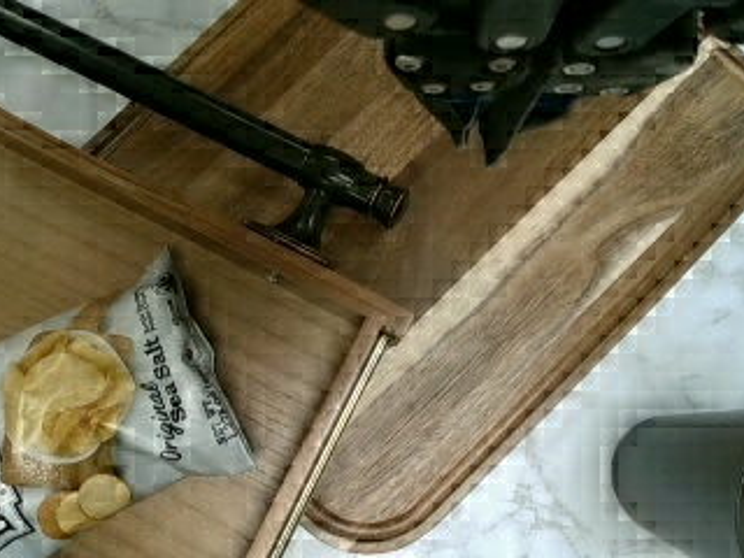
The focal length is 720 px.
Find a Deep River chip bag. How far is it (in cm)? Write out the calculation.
Pixel: (70, 419)
Opposite edges: (19, 333), (99, 521)
Size in pixels = sqrt((99 - 19)^2 + (521 - 333)^2) = 204 px
True size: about 10.9 cm
Depth = focal length * true size / size in pixels = 720 * 10.9 / 204 = 38.5 cm
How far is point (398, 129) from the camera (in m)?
0.448
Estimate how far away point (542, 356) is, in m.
0.426
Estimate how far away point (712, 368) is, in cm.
43.7
